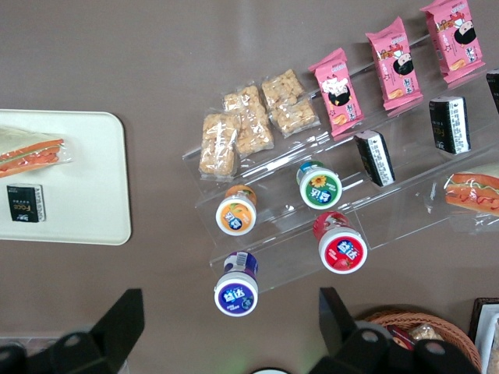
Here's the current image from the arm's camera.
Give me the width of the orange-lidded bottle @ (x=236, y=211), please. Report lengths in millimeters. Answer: 52 mm or so.
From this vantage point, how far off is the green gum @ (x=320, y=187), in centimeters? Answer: Depth: 39.8 cm.
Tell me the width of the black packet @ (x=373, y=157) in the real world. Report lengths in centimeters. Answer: Approximately 3.7 cm.
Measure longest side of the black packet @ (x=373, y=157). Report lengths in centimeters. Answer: Probably 8.3 cm.
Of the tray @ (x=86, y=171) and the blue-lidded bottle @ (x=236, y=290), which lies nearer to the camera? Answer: Going with the blue-lidded bottle.
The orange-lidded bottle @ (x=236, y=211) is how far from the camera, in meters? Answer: 0.410 m.
